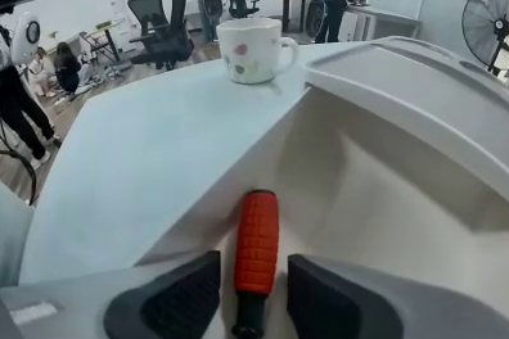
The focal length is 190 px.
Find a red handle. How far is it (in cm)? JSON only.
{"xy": [258, 235], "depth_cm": 10.4}
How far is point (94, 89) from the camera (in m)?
2.376
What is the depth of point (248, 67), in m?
0.285
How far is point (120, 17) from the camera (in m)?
2.935
